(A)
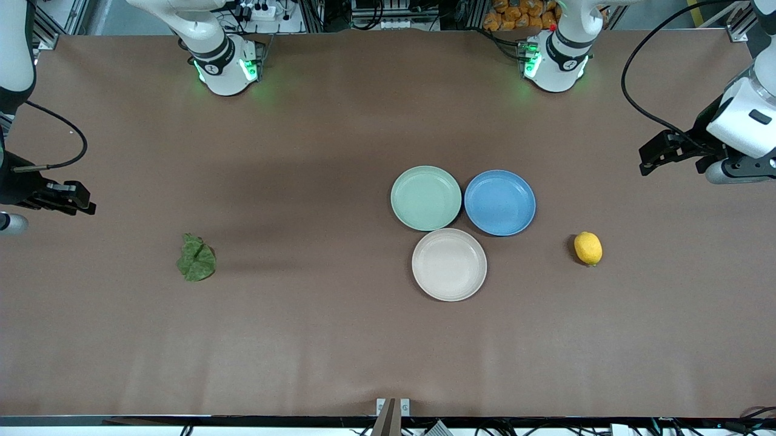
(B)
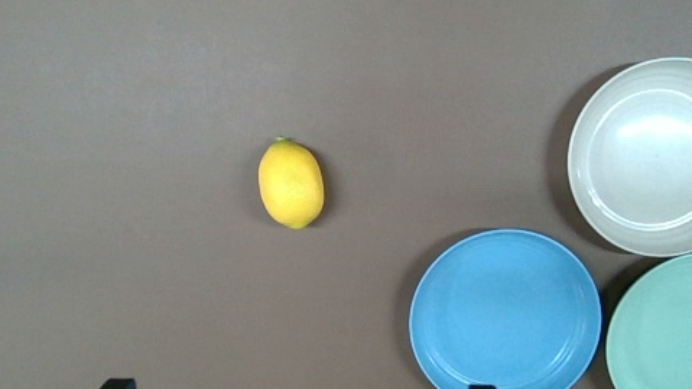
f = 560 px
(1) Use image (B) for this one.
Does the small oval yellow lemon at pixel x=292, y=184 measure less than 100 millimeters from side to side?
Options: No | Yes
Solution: Yes
